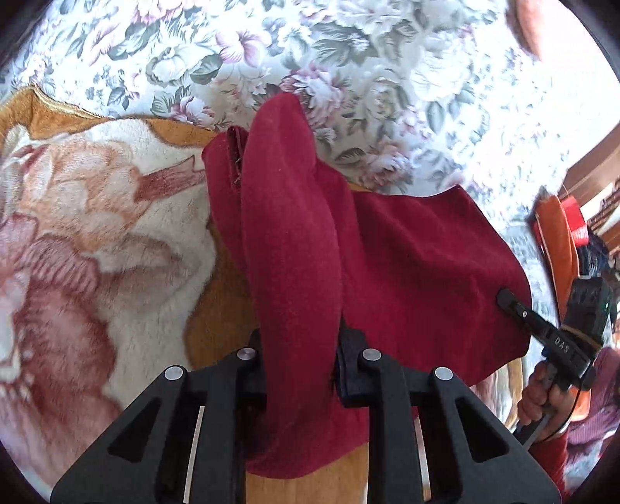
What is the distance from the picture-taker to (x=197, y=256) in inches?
7.05

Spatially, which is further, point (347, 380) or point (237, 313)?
point (237, 313)

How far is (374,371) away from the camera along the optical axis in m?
0.073

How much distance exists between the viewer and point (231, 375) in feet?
0.226

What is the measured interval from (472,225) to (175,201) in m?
0.334

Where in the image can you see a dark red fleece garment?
[418, 271]

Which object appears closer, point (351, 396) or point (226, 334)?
point (351, 396)

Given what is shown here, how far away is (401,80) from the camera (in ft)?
0.814

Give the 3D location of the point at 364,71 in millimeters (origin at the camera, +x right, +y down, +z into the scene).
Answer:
(72, -233, 233)

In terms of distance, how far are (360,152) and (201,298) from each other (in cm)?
27.8

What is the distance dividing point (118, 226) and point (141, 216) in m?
0.023

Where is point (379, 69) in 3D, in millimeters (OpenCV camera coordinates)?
(95, -241, 235)

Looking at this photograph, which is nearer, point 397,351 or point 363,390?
point 363,390

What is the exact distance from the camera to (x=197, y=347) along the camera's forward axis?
5.79 inches

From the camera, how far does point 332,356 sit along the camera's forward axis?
3.53 inches

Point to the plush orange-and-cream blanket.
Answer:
[97,232]

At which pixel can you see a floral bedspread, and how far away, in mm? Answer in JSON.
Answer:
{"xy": [348, 58], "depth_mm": 220}

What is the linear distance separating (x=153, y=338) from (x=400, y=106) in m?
0.381

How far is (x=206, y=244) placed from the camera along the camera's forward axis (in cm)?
18.8

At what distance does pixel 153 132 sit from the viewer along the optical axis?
201mm
